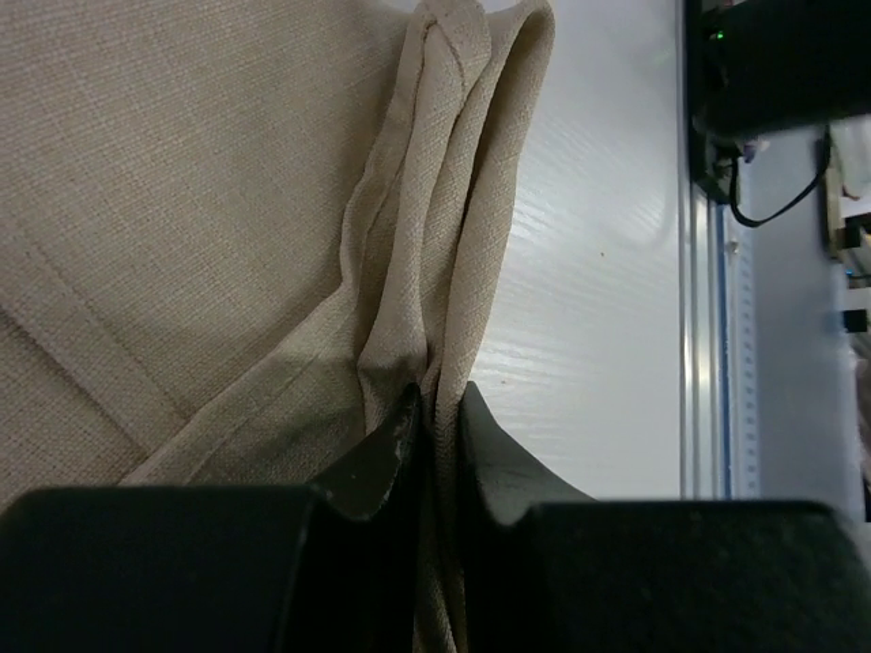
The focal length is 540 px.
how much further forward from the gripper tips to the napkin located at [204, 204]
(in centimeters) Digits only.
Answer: 1.5
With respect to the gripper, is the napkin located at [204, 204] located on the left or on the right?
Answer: left
